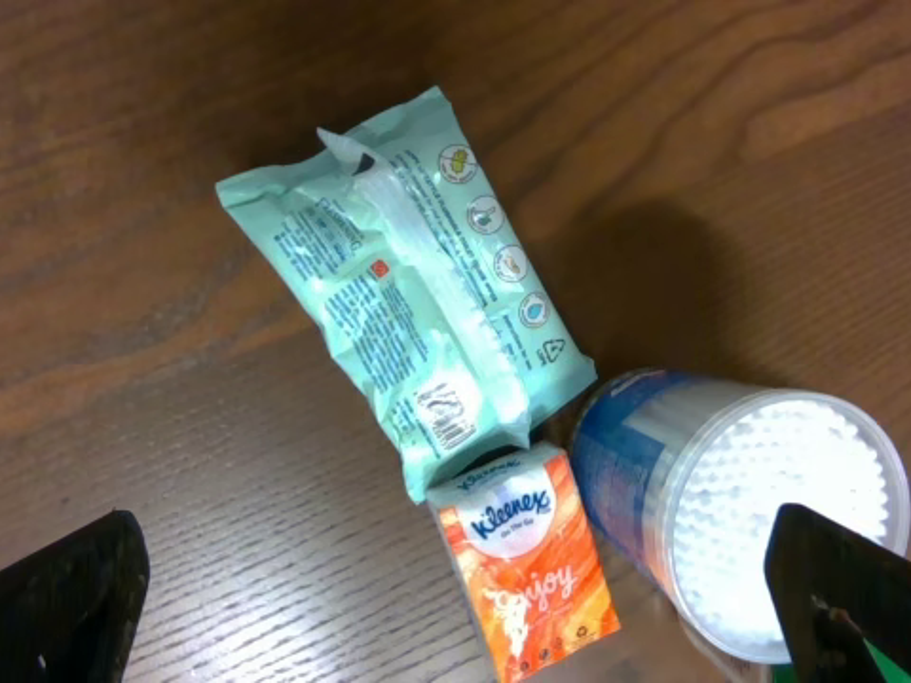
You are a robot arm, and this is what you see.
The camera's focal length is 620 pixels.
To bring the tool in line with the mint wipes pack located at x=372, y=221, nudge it left.
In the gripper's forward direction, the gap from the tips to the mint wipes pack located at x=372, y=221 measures 13 centimetres.
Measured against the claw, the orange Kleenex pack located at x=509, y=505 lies right.
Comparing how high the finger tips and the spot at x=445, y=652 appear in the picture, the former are higher.
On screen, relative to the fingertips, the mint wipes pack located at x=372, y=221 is higher.
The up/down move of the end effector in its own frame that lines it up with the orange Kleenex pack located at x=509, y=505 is 7 centimetres down.
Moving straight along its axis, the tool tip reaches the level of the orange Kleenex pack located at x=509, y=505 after 10 centimetres.
